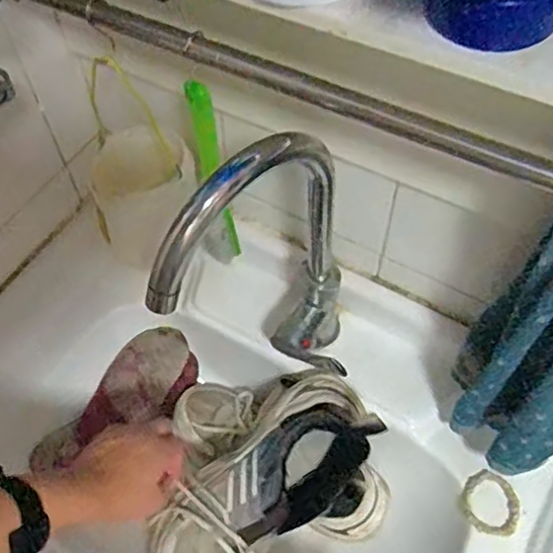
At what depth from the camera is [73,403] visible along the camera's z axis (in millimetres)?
754

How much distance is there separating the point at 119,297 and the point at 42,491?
0.32m

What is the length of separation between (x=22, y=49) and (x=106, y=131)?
112 mm

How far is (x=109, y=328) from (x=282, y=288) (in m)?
0.23

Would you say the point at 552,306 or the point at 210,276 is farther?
the point at 210,276

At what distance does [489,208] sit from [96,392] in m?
0.51

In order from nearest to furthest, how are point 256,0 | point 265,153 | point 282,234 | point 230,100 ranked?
point 256,0 < point 265,153 < point 230,100 < point 282,234

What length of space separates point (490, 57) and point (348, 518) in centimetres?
52.8

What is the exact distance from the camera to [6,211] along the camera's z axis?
2.349ft

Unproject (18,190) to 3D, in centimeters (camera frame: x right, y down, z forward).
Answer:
(-30.2, -10.1, 71.6)

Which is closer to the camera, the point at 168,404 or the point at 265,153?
the point at 265,153

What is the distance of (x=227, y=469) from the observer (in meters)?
0.64

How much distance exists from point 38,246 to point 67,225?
0.04 m

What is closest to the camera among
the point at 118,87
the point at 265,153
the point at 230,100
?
the point at 265,153

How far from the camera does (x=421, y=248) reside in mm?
632

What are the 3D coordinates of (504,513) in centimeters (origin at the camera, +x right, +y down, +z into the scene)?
(22.6, 23.7, 63.1)

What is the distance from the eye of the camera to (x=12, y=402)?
29.03 inches

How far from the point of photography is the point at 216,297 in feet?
2.49

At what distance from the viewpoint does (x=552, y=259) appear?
16.73 inches

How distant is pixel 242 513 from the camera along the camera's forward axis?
60.5 cm

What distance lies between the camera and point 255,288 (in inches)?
29.48

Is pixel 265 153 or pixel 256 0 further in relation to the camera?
pixel 265 153

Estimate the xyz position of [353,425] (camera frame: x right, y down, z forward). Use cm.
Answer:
(7.2, 14.1, 59.5)
